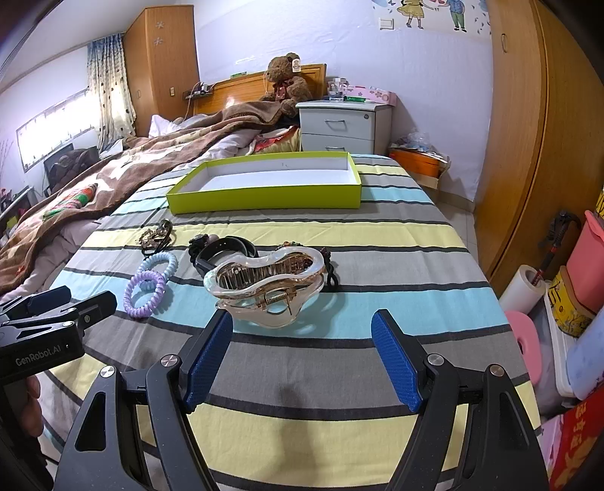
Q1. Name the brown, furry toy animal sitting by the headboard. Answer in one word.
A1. Bear

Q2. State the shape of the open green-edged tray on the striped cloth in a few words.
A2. A shallow rectangle

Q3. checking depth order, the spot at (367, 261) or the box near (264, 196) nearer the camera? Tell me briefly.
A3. The spot at (367, 261), it seems.

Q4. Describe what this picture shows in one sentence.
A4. Gripper jaws with blue pads reach over a striped cloth holding hair clips, coiled hair ties and a green-edged tray, in a bedroom with a bed and wooden cabinets.

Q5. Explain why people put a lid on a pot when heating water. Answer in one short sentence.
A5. A lid keeps the heat in so the water boils sooner.

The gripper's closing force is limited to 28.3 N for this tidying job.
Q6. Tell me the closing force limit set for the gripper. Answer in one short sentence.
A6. The closing force limit is 28.3 N.

